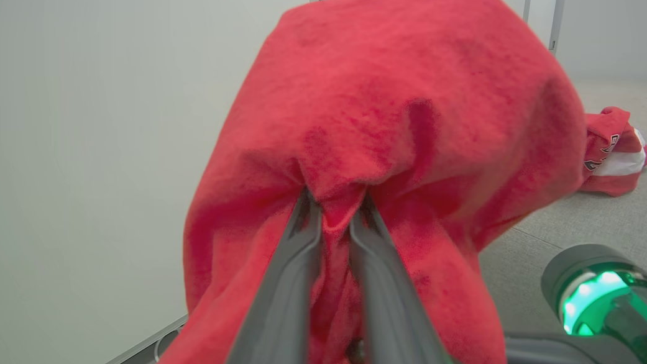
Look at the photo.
The z-distance from the camera to point (502, 72) is 95 mm.
Point (10, 72) lies at roughly 418 mm from the camera.
In camera coordinates, point (324, 212) has a depth of 89 mm.
Point (558, 186) sits 109 mm from the camera.
Of the two, point (67, 283) and point (488, 323), the farther is point (67, 283).
Point (193, 18) appears at a camera distance of 531 mm.
